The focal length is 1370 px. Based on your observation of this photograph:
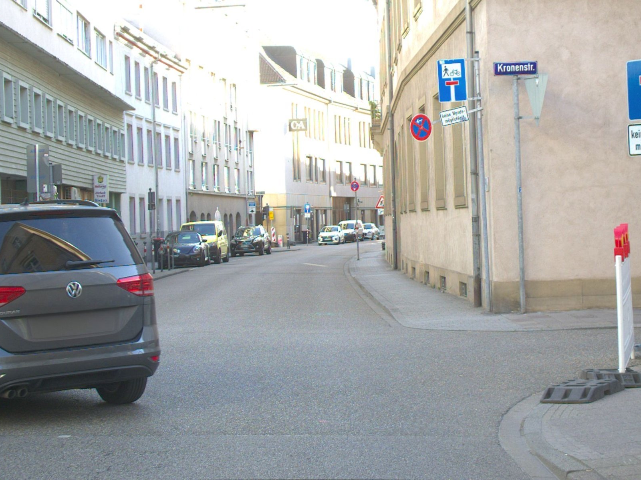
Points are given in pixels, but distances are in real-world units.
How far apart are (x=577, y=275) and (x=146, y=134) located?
40955 millimetres

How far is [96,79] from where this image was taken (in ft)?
144

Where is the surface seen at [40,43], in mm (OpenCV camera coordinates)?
(-7213, -5026, 35201)

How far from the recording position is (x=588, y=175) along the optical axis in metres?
20.4

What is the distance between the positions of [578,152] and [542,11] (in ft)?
7.00

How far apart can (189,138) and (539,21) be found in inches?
1999

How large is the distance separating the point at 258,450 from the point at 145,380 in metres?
1.51

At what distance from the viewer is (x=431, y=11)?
2918 cm

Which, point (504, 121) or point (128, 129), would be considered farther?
point (128, 129)

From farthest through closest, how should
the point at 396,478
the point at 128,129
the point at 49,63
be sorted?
1. the point at 128,129
2. the point at 49,63
3. the point at 396,478

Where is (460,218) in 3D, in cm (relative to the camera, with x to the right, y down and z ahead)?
(264, -40, 2595)

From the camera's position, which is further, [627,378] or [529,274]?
[529,274]

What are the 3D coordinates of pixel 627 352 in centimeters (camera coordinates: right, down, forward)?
(317, 116, 1426)

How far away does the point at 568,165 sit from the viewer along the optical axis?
66.8 feet

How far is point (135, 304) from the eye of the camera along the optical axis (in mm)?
9868

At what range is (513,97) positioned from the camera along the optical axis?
66.7 ft

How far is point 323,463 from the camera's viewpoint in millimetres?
8372

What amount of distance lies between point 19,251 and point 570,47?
12.5 m

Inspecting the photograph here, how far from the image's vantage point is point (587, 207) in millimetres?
20400

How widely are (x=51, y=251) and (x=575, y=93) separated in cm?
1227

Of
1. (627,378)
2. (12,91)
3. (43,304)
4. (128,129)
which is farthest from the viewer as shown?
(128,129)

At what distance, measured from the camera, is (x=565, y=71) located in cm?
2037

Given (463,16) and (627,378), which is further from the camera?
(463,16)
